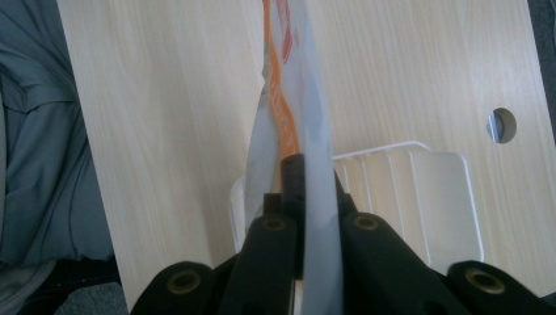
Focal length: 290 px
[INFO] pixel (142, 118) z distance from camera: 12 inches
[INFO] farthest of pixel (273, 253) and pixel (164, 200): Pixel (164, 200)
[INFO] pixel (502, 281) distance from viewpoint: 2 inches
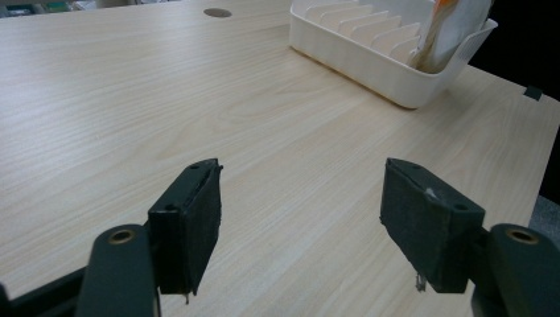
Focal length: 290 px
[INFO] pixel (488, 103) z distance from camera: 15 inches
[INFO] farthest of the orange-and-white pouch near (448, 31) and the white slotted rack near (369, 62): The white slotted rack
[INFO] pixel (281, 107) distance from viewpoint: 12 inches
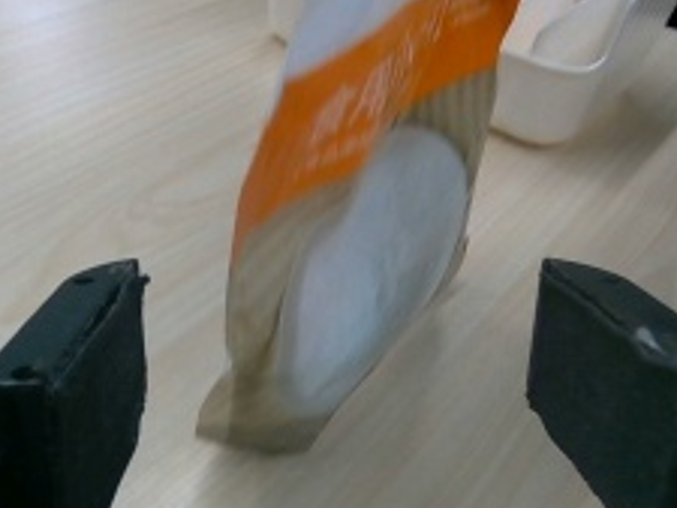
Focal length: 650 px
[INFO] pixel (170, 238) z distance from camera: 11 inches
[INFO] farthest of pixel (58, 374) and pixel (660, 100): Pixel (660, 100)
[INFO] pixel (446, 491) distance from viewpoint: 8 inches
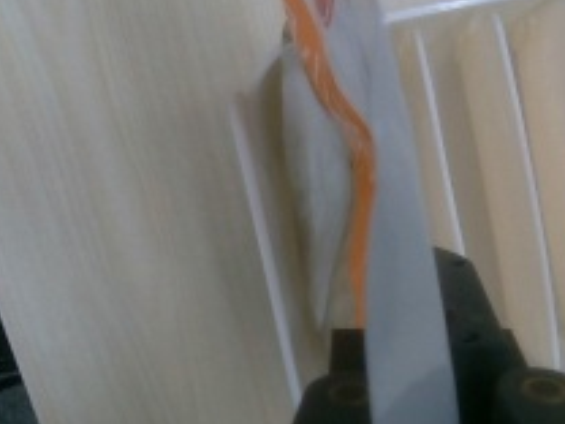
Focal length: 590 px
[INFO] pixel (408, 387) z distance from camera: 3 inches
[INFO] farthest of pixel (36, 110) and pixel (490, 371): Pixel (36, 110)
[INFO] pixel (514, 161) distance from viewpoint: 9 inches
